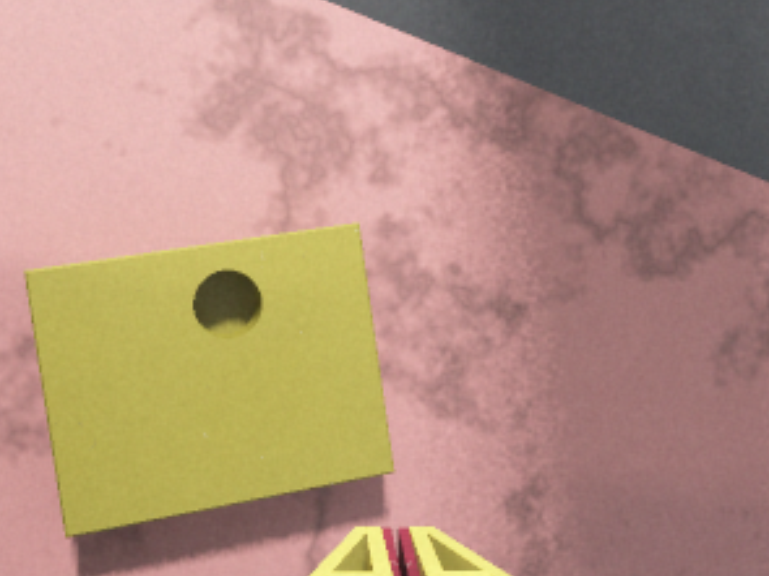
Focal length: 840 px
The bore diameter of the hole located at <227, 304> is 0.5 in.
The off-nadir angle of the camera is 15 deg.
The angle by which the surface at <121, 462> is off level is 0 deg.
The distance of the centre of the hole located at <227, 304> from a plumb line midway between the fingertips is 1.7 in.
